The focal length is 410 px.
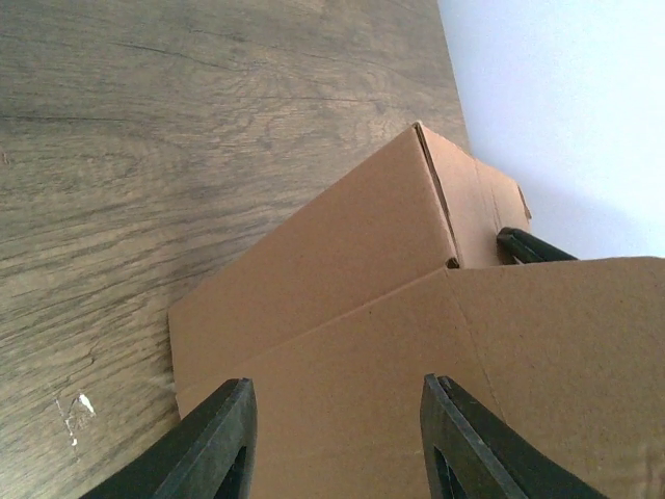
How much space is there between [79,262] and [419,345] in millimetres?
180

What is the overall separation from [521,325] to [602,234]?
639 mm

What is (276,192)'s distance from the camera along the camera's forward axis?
12.42 inches

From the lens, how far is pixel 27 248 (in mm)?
189

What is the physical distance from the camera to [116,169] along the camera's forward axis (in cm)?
22.5

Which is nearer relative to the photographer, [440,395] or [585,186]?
[440,395]

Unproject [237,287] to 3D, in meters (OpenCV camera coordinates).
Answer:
(-0.045, 0.016, 0.184)

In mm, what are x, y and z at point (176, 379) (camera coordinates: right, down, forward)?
(-91, 72, 229)

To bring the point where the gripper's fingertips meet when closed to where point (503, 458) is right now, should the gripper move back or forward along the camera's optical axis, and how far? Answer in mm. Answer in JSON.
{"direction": "back", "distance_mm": 38}

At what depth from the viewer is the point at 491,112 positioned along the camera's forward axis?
2.186 ft

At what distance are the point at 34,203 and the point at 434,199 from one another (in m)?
0.189

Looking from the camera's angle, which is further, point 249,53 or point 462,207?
point 249,53

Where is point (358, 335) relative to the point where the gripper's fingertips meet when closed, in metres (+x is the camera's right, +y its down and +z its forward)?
(0.006, -0.009, 0.031)

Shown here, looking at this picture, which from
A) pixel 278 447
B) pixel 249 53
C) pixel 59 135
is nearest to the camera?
pixel 278 447

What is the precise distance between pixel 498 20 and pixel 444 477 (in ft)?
2.347

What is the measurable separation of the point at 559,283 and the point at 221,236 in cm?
21.9

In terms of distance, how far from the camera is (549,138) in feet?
2.064

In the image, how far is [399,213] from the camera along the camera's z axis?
0.127m

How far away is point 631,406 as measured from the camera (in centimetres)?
8.8

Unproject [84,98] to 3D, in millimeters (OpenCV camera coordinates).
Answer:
(-135, -83, 216)

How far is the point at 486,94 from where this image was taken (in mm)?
662

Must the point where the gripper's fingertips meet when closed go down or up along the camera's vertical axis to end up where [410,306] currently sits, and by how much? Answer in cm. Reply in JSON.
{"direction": "up", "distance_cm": 1.9}

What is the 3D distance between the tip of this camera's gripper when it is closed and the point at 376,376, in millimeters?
28

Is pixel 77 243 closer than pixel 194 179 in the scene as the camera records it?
Yes

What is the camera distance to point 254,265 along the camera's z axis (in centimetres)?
17.6

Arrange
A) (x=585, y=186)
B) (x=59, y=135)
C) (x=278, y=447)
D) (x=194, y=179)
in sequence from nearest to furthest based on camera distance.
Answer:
(x=278, y=447) < (x=59, y=135) < (x=194, y=179) < (x=585, y=186)

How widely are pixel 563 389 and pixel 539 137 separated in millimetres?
639
